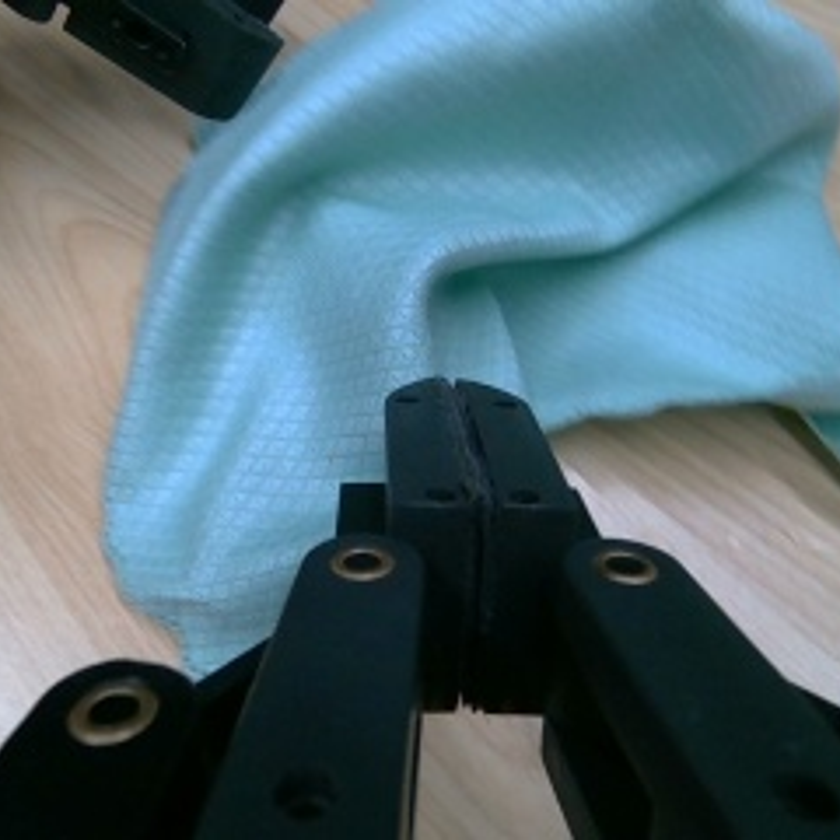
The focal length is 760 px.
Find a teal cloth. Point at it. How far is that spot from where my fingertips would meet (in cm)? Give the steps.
Where the fingertips would meet: pixel (447, 464), depth ≈ 11.2 cm
Teal cloth: pixel (498, 201), depth ≈ 15.7 cm
Ahead = object depth - fingertip depth = 15.7 - 11.2 = 4.5 cm
Right of the fingertips ≈ 1.4 cm
Down from the fingertips ≈ -5.2 cm
Straight-line distance = √(ahead² + right² + down²) = √(4.5² + 1.4² + (-5.2)²) = 7.0 cm
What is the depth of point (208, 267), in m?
0.135
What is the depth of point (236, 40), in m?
0.169
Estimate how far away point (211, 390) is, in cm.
12.8
